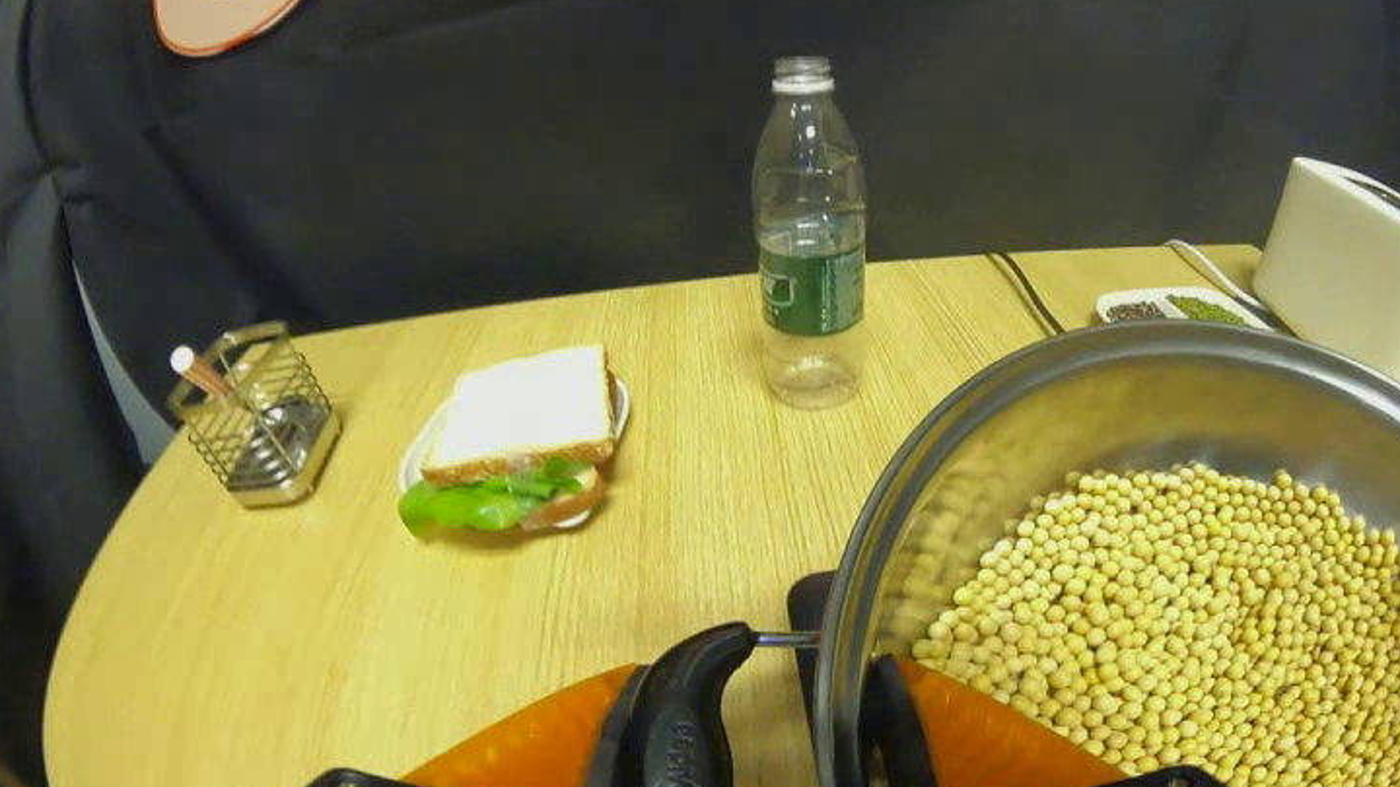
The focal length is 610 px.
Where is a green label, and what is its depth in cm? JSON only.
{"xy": [805, 284], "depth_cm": 30.7}
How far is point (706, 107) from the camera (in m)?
0.469
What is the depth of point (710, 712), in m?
0.108
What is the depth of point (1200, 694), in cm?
13.0
